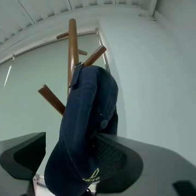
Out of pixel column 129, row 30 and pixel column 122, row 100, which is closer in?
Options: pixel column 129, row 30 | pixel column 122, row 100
pixel column 122, row 100
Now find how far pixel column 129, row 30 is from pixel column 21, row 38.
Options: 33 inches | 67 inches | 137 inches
67 inches
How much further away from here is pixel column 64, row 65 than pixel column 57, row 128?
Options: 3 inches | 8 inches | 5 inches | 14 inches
5 inches
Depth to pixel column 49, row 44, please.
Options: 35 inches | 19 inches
35 inches
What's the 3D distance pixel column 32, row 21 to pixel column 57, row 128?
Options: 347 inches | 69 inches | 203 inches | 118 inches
69 inches
